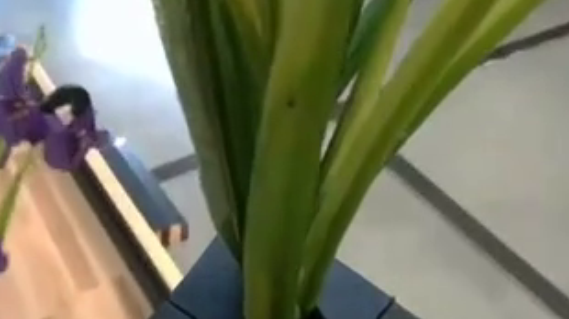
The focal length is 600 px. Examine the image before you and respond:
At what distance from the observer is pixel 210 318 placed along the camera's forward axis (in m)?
0.07

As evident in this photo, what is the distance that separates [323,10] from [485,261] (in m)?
1.80

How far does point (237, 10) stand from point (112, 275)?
1.775 feet

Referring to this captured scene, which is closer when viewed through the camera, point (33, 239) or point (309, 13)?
point (309, 13)

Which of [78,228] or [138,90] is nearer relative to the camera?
[78,228]

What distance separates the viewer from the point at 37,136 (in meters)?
0.24

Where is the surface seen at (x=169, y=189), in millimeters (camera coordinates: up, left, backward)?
(-94, 362, -1843)

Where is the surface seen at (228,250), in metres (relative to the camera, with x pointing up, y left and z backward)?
(-0.014, 0.009, -0.092)

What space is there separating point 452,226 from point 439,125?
476mm

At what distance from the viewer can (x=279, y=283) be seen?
0.08 meters

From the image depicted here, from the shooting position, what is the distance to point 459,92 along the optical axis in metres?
2.36

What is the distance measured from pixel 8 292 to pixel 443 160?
5.617 ft

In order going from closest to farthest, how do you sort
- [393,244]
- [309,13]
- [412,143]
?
[309,13], [393,244], [412,143]

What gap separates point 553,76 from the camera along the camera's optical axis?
8.142 feet

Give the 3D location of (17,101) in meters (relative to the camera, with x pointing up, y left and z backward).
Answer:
(0.024, 0.110, -0.235)

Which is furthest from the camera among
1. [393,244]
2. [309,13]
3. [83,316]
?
[393,244]

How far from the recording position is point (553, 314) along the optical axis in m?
1.65

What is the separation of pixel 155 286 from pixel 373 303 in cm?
51.8

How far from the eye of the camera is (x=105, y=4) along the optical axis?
8.816 ft

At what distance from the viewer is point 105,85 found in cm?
223.5

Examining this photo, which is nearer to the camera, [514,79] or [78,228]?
[78,228]

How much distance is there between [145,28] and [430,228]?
148.4 centimetres

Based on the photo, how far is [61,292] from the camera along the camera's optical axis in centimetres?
55.7
